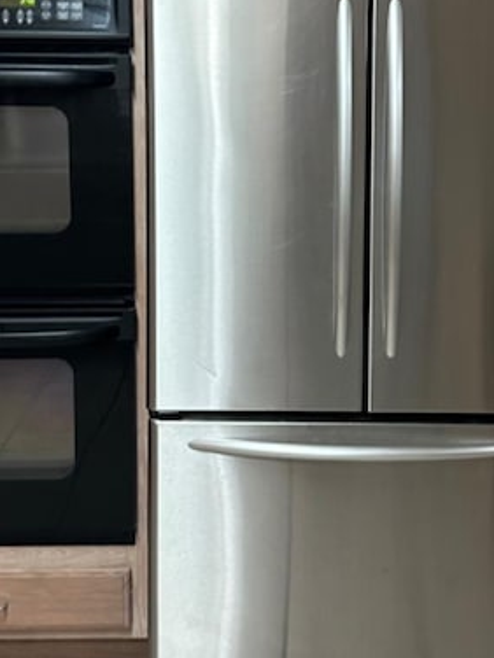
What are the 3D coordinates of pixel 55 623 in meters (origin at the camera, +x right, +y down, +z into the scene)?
(-0.43, 0.66, 2.47)

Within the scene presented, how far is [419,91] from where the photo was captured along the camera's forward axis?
6.52ft

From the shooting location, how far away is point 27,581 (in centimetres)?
245

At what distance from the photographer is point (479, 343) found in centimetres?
209

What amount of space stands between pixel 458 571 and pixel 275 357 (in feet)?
1.95

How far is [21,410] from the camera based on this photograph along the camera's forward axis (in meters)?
2.37

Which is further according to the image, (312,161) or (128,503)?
(128,503)

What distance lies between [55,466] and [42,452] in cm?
4

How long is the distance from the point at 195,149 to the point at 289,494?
0.74 meters

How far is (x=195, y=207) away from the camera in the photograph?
2.05 meters

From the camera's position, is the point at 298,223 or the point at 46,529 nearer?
the point at 298,223

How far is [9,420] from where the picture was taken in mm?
2377

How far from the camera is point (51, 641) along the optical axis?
8.36 feet

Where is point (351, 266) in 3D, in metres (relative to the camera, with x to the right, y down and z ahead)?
(0.21, -0.13, 2.06)

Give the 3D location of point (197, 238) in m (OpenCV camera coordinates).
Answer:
(-0.10, -0.18, 2.07)

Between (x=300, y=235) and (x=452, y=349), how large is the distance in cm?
39

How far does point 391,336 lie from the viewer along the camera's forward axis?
6.84ft

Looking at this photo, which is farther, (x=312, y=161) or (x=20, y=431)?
(x=20, y=431)

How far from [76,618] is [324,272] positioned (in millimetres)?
1026

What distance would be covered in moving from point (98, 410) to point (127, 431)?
78mm

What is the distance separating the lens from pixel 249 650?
2.25 m
